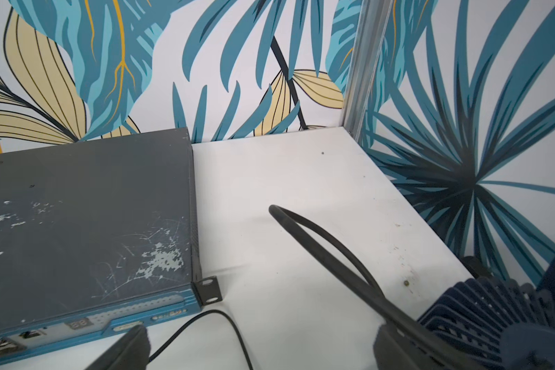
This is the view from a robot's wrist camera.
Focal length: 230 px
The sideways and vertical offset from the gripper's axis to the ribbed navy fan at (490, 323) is 14.9 cm right and 4.5 cm down.
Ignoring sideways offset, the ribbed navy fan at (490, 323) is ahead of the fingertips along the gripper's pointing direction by 4.1 cm.
